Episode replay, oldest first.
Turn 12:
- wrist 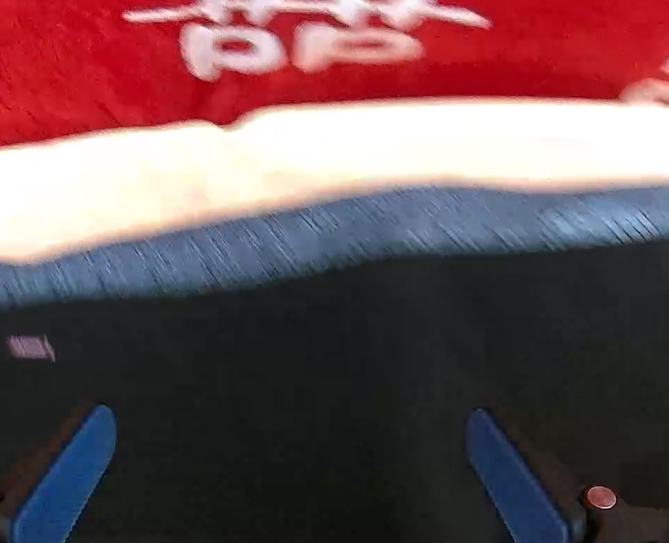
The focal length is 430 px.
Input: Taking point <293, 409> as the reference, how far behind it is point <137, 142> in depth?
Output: Point <137, 142> sits 7.6 centimeters further back.
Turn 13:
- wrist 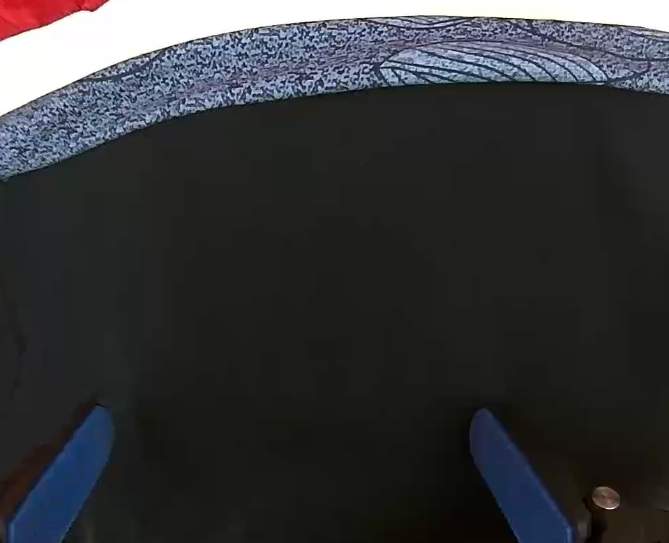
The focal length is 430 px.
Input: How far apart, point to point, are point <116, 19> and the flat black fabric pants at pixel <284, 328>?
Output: Straight line: 19.0 centimeters.
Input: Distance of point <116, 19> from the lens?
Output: 17.9 centimeters.
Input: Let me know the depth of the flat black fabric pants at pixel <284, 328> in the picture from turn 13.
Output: 12.4 centimeters or so.
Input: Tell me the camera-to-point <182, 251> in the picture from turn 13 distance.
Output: About 13.3 centimeters from the camera.
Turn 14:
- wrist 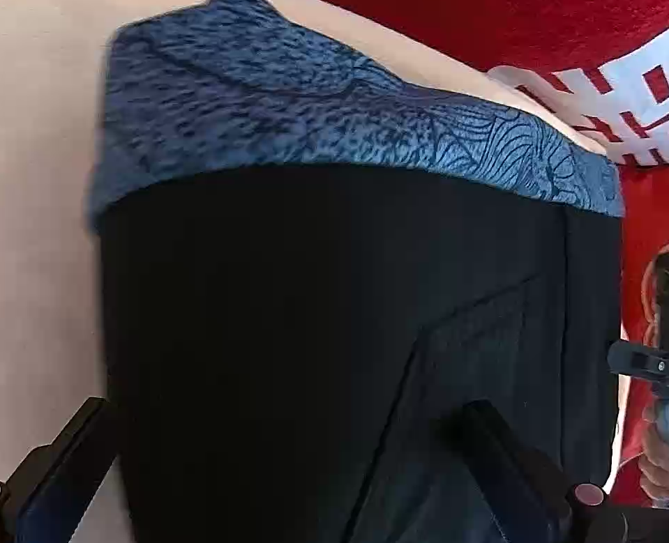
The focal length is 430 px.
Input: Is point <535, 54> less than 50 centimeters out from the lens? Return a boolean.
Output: true
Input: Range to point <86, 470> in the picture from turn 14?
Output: Around 8.1 centimeters.
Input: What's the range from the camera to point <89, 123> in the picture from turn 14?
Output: Somewhere near 11.5 centimeters.
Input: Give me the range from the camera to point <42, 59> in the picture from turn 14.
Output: It's about 10.4 centimeters away.
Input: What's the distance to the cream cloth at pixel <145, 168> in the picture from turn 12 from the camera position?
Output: Close to 22.7 centimeters.
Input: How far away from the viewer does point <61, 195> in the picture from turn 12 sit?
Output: Close to 21.2 centimeters.
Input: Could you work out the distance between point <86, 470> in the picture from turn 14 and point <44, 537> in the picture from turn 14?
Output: They're about 2.4 centimeters apart.
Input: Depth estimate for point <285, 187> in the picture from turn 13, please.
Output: 13.2 centimeters from the camera.
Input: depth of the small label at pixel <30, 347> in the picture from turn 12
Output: About 15.9 centimeters from the camera.
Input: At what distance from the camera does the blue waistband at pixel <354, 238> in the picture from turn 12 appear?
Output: Looks like 18.5 centimeters.
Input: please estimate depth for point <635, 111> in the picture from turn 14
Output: 30.5 centimeters.
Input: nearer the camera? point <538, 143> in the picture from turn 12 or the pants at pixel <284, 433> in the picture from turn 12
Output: That would be the pants at pixel <284, 433> in the picture from turn 12.
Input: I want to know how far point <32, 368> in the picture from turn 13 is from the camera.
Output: About 13.6 centimeters.
